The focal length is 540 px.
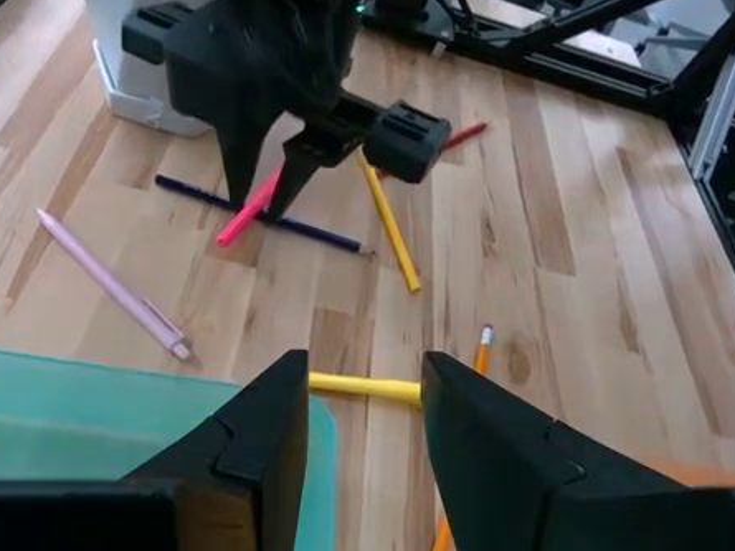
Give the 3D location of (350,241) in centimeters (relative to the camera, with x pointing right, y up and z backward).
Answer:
(-1.3, 2.5, -40.7)

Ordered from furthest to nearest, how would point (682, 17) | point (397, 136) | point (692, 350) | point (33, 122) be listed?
point (682, 17) → point (692, 350) → point (33, 122) → point (397, 136)

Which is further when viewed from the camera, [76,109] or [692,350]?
[692,350]

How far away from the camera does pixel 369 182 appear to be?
1.506ft

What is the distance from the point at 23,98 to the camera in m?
0.396

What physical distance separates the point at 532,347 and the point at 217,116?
0.280 m

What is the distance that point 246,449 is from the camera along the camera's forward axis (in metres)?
0.065

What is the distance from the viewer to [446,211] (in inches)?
18.51

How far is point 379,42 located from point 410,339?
385 mm

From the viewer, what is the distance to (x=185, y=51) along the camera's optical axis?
24.0 cm

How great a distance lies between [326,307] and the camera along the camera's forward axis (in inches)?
14.57

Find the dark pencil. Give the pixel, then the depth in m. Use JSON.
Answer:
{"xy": [319, 235], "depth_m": 0.402}

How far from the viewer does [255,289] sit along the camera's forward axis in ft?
1.181

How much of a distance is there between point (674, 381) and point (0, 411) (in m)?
0.463

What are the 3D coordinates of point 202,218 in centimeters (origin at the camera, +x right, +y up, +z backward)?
(-12.0, 4.1, -38.1)

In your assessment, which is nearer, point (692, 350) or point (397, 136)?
point (397, 136)

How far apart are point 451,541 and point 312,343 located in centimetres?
14.2

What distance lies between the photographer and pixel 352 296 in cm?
38.3
